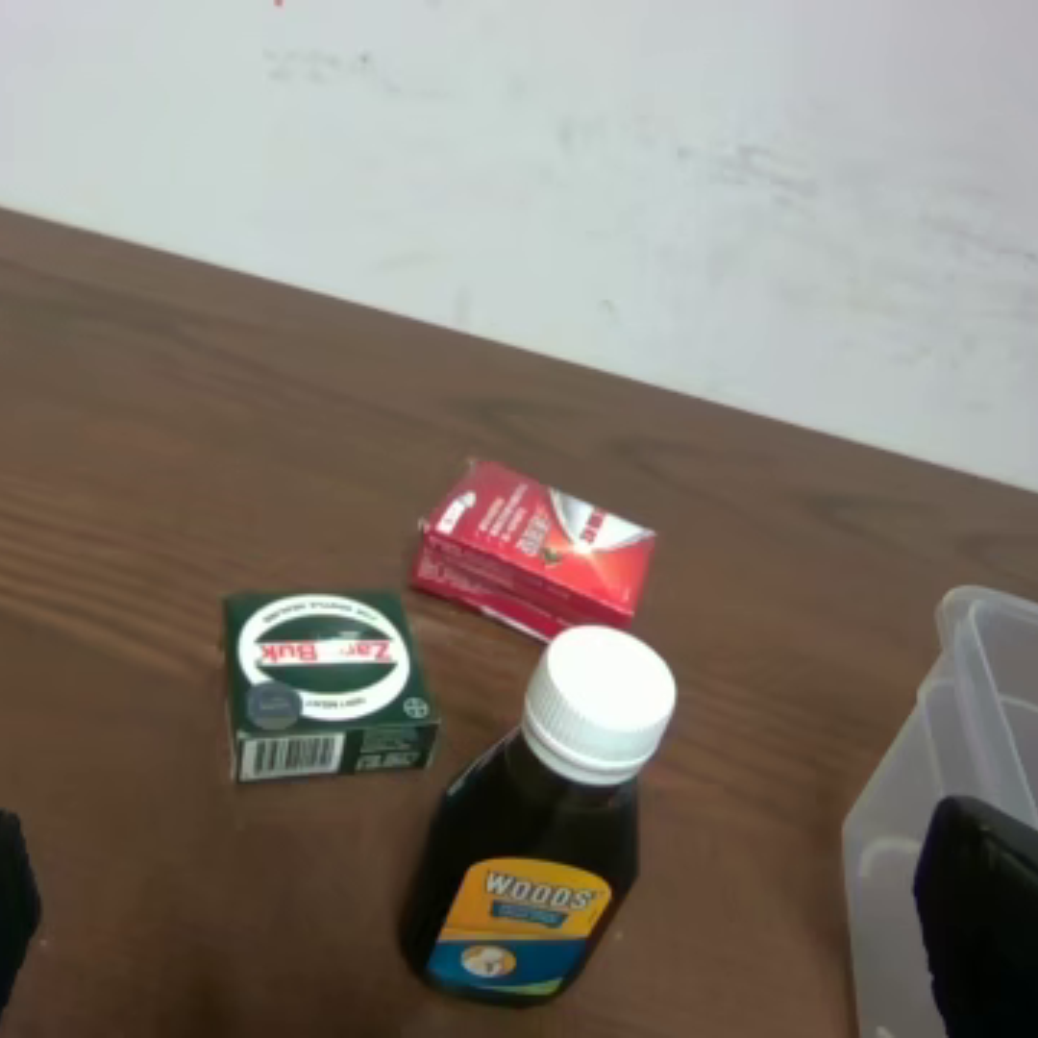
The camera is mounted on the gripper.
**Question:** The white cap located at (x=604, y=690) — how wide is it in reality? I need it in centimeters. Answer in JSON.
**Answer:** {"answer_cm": 2.9}

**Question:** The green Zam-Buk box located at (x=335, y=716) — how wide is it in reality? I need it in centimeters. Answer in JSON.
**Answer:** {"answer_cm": 6.1}

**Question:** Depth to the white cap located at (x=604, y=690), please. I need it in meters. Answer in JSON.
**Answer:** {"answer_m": 0.195}

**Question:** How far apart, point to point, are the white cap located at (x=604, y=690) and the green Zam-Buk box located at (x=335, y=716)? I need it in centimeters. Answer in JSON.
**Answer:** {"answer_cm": 11.6}

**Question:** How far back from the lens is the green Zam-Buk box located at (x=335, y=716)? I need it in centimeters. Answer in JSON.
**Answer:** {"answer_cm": 28.6}

